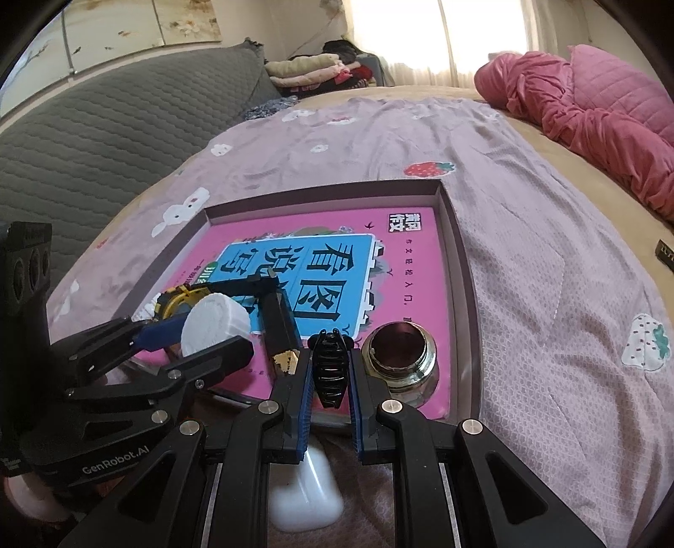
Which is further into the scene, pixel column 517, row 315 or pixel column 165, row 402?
pixel column 517, row 315
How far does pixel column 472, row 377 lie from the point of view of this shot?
about 105 mm
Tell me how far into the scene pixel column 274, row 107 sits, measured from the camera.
about 1161 mm
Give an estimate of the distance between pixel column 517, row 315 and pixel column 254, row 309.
about 196 mm
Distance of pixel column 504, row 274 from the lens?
about 167 mm
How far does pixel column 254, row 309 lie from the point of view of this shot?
about 200 mm
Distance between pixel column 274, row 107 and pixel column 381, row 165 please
about 1216 mm
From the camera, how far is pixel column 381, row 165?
about 353 mm
